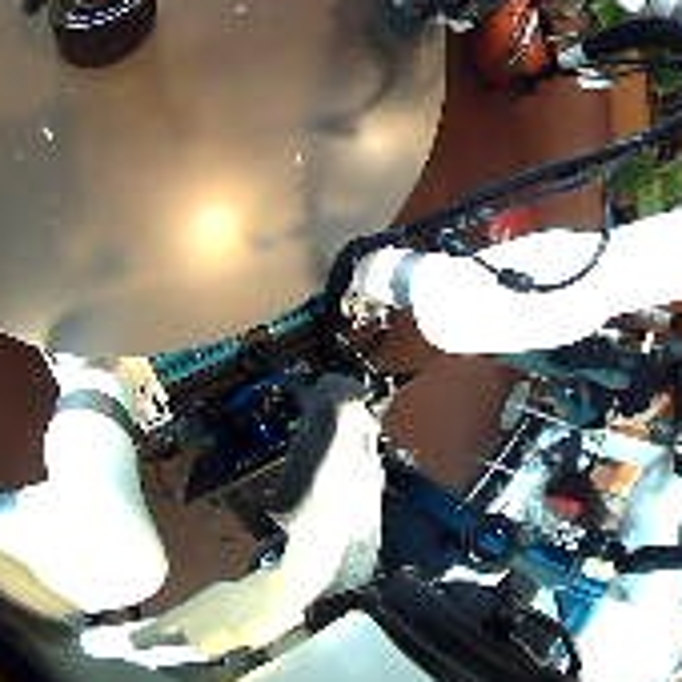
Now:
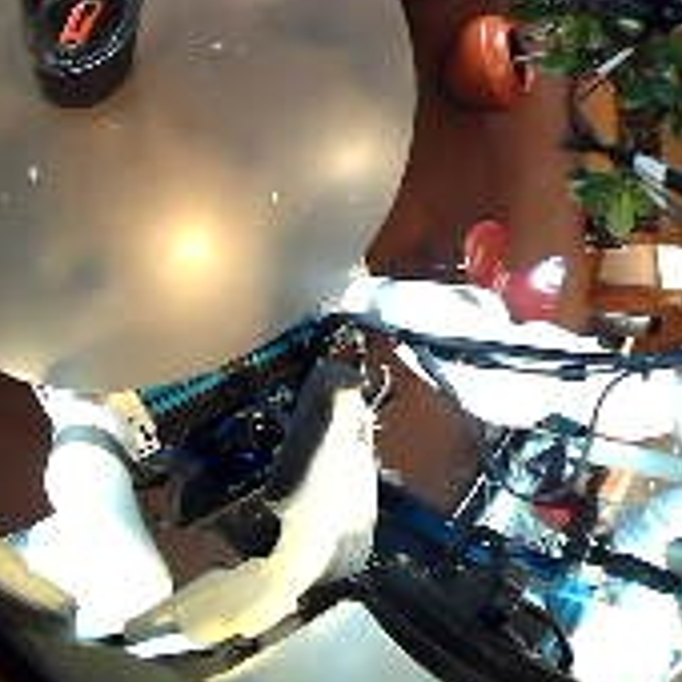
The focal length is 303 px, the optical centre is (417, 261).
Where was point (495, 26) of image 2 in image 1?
[525, 4]
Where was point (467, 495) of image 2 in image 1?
[480, 479]
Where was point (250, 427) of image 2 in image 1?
[266, 399]
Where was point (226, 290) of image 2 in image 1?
[246, 257]
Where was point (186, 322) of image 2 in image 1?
[204, 289]
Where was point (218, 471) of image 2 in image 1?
[231, 445]
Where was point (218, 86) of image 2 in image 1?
[242, 49]
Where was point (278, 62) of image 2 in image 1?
[304, 26]
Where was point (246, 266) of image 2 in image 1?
[268, 233]
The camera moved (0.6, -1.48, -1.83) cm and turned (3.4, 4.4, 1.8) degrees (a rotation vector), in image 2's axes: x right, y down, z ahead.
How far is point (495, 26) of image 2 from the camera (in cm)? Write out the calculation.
Match in image 1: (525, 4)
Lens distortion: too large to triangulate
Depth: about 147.3 cm
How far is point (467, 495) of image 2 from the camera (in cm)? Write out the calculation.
Match in image 1: (480, 479)
Lens distortion: too large to triangulate
Depth: about 269.8 cm
